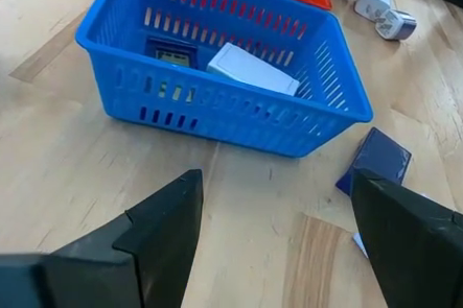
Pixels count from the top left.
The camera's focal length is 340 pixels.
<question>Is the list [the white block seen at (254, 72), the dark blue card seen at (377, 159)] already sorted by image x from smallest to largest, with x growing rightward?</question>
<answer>yes</answer>
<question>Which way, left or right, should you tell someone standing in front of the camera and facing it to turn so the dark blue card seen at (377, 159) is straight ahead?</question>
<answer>left</answer>
